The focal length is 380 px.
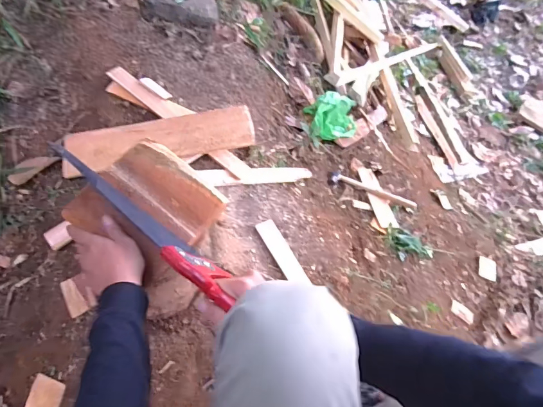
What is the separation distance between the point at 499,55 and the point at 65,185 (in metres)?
2.10

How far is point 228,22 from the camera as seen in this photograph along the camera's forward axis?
3.458 ft

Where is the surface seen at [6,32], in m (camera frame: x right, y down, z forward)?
(-0.584, -0.377, 0.844)

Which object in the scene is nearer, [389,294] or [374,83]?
[389,294]

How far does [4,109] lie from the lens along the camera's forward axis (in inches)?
32.98

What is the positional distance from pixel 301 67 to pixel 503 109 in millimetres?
1078

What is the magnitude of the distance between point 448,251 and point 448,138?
57.0 cm

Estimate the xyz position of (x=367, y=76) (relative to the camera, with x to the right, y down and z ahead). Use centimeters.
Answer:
(33.3, -44.1, 133.3)

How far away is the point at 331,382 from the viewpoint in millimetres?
286

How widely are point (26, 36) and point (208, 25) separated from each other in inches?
16.59

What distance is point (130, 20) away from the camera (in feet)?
3.10

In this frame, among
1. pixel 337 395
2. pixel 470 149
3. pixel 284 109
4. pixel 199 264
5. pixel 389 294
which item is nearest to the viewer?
pixel 337 395

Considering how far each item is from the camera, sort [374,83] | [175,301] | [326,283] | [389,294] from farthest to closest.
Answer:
[374,83], [389,294], [326,283], [175,301]

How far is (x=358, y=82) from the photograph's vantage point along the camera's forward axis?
1266mm

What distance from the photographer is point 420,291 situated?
0.95m

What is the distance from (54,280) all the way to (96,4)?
2.114ft

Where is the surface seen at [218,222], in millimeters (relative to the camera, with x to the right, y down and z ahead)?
(-106, 38, 774)

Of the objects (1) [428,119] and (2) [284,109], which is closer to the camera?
(2) [284,109]

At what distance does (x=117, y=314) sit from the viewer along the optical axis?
17.08 inches

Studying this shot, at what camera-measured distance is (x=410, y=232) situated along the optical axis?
3.225ft

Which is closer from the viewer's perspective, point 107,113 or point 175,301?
point 175,301

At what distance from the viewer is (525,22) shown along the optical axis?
82.73 inches

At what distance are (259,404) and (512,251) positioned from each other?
1.15 m
